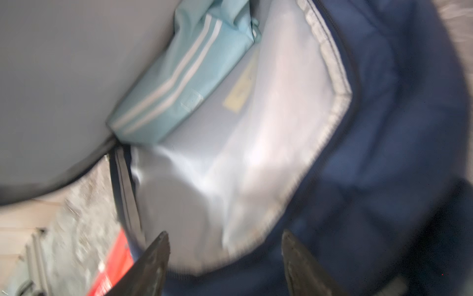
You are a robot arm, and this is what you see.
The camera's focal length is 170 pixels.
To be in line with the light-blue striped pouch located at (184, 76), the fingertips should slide four centimetres to the left.
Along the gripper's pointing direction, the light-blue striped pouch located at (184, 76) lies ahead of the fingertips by fourteen centimetres.
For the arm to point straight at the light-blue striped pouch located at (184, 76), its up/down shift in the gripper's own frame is seven centimetres up.
